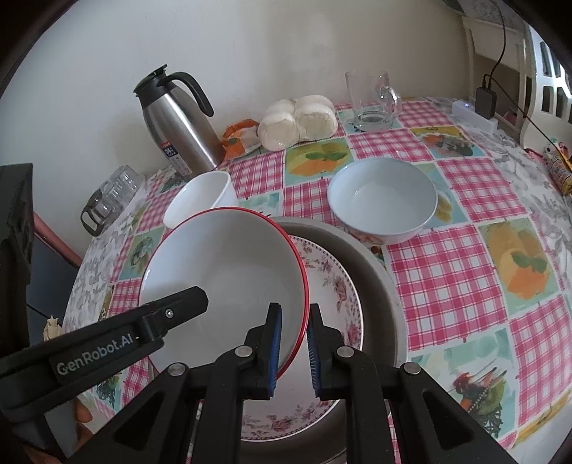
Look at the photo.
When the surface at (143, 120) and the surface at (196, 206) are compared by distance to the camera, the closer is the surface at (196, 206).
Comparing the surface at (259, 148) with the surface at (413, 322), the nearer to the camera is the surface at (413, 322).
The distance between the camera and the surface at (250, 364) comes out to 7.3 cm.
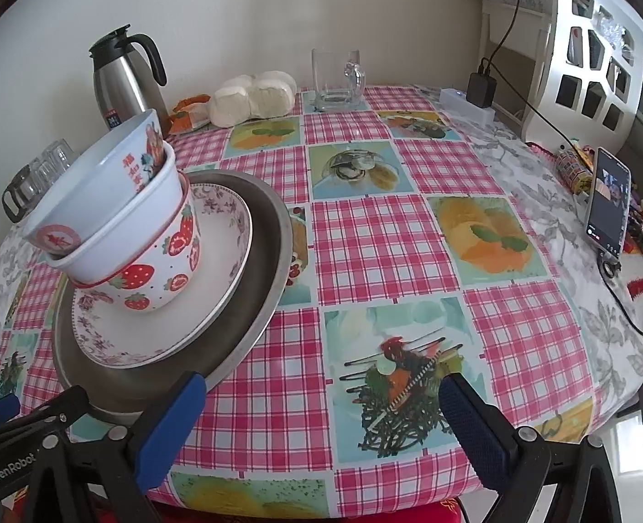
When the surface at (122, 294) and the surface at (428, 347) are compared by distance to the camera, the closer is the surface at (122, 294).
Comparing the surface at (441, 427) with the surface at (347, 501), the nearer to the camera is the surface at (347, 501).
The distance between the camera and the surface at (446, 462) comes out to 13.8 cm.
